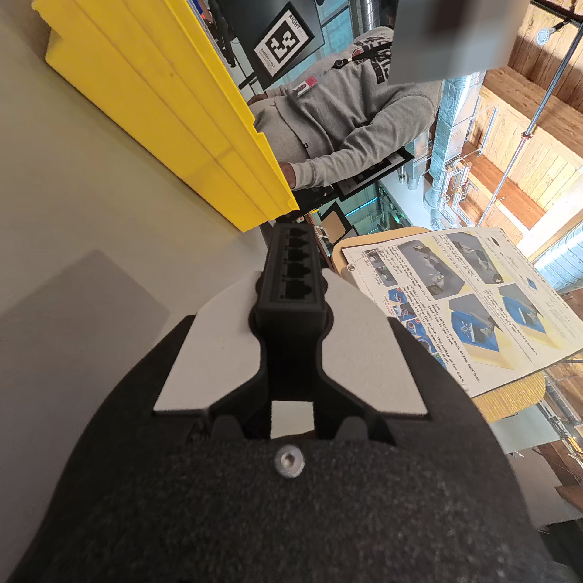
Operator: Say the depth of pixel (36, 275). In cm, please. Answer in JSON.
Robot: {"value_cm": 11.6}
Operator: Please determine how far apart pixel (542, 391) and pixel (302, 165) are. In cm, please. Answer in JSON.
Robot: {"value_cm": 82.9}
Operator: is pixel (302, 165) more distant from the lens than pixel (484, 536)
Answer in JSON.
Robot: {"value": true}
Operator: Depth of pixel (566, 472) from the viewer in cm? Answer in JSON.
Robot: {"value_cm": 467.4}
